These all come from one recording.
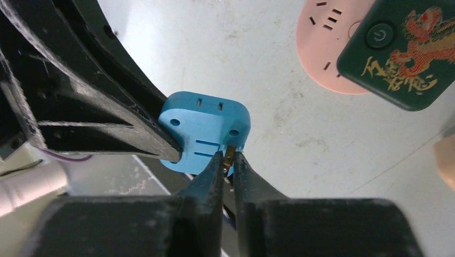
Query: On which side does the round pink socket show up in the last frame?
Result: right
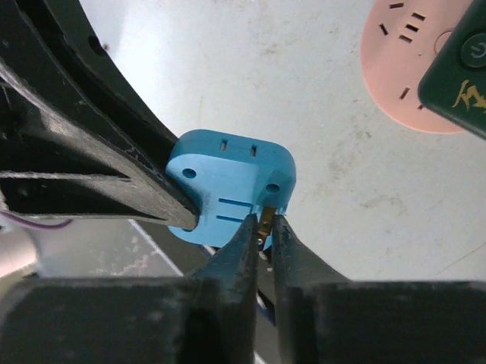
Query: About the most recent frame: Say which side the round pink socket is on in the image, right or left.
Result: right
